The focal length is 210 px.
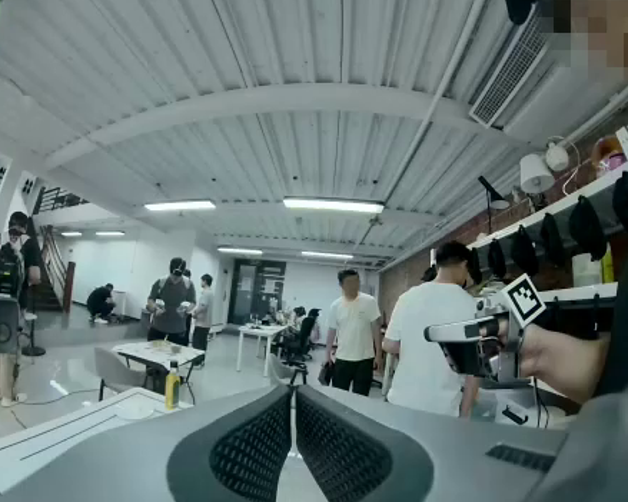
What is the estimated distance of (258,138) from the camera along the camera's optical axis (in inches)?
90.94

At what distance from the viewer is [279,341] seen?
455.5 centimetres

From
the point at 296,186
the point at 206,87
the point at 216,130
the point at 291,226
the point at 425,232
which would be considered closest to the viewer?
the point at 206,87

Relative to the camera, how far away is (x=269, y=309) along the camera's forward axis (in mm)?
5221

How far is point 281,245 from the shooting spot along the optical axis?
5.576 m

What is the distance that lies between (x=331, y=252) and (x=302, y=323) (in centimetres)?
209.5

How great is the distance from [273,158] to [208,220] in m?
3.055

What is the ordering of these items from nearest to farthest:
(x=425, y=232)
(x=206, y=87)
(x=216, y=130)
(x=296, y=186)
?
1. (x=206, y=87)
2. (x=216, y=130)
3. (x=296, y=186)
4. (x=425, y=232)

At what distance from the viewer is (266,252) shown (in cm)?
558.1

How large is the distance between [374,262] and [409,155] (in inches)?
158.25

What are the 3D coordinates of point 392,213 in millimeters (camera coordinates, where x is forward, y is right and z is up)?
(3812, 1398, 677)

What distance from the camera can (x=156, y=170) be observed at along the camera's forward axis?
280.0 centimetres

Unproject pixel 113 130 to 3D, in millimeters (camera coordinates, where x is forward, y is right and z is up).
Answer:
(1700, -2129, 1421)

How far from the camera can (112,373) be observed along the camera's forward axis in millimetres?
1084

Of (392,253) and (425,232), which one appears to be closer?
(425,232)

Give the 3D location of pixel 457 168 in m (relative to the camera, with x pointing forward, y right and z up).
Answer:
(2.410, 1.751, 1.051)

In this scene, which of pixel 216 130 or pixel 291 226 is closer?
pixel 216 130

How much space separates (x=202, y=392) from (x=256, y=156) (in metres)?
3.234

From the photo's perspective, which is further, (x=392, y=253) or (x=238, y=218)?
(x=392, y=253)

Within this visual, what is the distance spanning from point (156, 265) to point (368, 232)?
5.226m

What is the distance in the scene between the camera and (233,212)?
4.194m

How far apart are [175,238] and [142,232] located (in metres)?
1.096

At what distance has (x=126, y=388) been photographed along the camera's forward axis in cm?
111.9
